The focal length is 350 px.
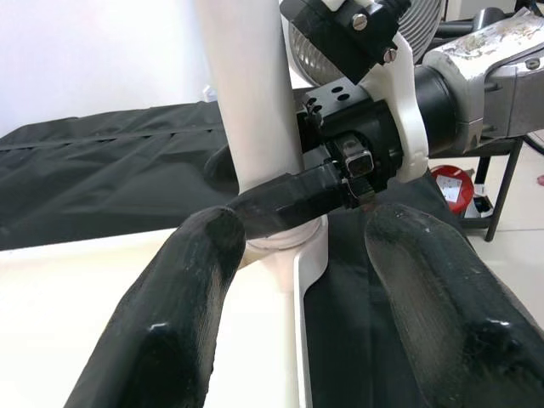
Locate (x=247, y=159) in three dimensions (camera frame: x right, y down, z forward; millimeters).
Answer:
(-14, -23, 179)

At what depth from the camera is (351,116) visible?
0.16 meters

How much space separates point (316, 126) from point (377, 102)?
0.03 metres

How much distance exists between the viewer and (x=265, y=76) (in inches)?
6.27

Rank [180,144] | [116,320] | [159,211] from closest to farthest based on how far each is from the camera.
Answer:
[116,320], [159,211], [180,144]

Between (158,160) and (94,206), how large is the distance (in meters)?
0.09

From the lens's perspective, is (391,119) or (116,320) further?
(391,119)

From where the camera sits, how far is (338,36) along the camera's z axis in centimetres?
13.7

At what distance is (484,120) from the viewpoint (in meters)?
0.17

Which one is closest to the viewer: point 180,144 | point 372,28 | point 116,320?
point 116,320

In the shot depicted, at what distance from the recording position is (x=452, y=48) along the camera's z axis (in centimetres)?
16.9

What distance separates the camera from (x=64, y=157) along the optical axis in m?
0.43

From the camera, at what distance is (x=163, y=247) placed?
76 mm

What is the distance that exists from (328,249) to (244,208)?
0.08 m

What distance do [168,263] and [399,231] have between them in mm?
51

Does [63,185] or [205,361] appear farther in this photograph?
[63,185]

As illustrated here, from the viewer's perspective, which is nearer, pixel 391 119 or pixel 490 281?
pixel 490 281

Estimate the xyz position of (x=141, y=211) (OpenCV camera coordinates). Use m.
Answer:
(-0.119, 0.007, 0.307)

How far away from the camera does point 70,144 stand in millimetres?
458

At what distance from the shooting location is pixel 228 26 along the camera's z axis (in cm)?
14.9

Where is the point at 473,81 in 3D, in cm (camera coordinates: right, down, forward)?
(9.3, -5.7, 15.8)

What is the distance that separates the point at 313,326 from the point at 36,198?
321 mm

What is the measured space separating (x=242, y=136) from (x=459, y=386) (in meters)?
0.14
